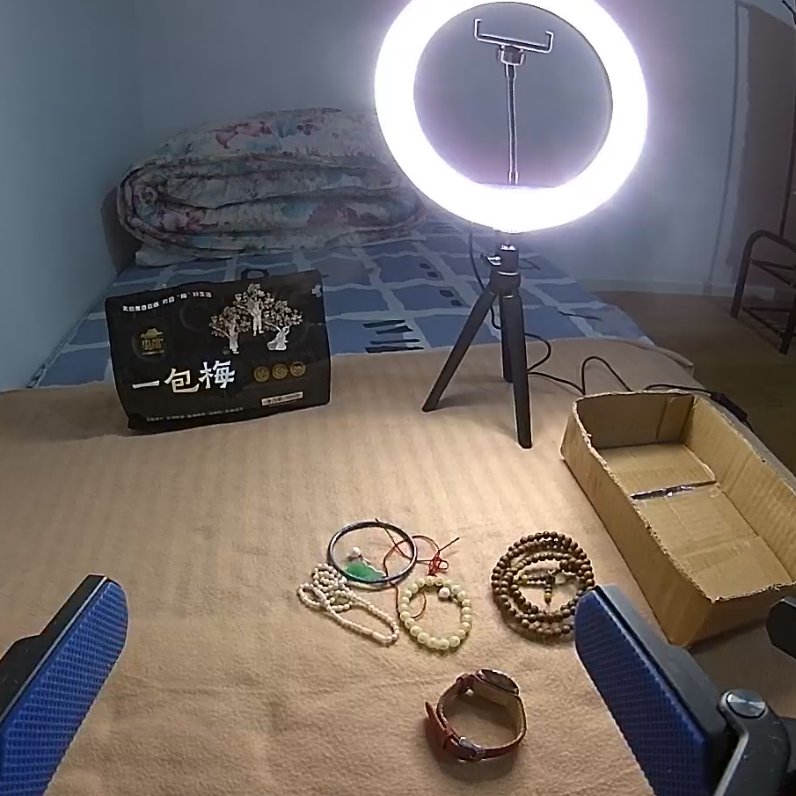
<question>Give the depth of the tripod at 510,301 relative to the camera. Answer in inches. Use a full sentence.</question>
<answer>Measured from the camera, the tripod at 510,301 is 20.5 in away.</answer>
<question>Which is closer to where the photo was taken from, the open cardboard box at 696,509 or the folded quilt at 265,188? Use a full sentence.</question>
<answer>The open cardboard box at 696,509 and the folded quilt at 265,188 differ in depth, and the closer of them is the open cardboard box.</answer>
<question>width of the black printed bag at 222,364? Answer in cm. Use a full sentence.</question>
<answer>The width of the black printed bag at 222,364 is 15.4 cm.</answer>
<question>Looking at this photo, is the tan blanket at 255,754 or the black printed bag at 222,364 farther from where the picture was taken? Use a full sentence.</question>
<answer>From the camera's viewpoint, the farther of the tan blanket at 255,754 and the black printed bag at 222,364 is the black printed bag.</answer>
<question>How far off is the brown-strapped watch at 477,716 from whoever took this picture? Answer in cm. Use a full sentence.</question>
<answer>The distance from the camera to the brown-strapped watch at 477,716 is 30.1 cm.</answer>
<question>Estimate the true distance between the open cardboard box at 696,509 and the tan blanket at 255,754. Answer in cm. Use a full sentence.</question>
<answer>In the real scene, the open cardboard box at 696,509 and the tan blanket at 255,754 are separated by 43.2 cm, point to point.</answer>
